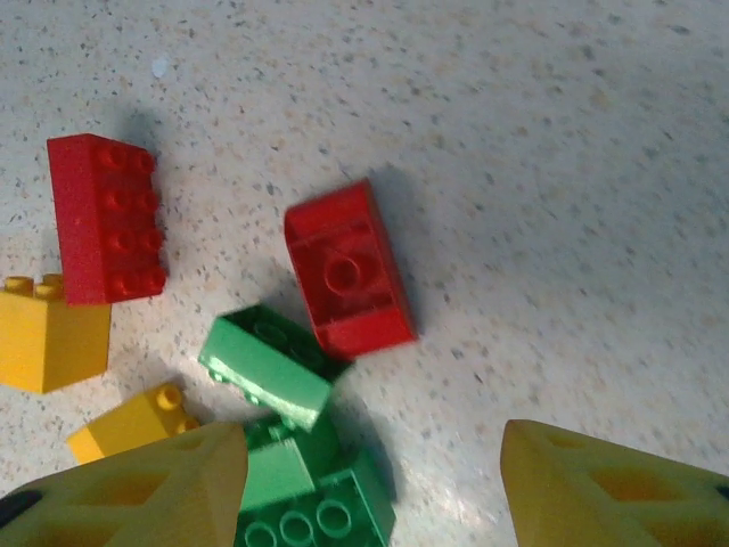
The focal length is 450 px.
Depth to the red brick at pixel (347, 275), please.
15.4 centimetres

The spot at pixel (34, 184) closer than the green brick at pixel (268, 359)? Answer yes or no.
no

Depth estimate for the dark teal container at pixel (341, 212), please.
This photo doesn't show any dark teal container.

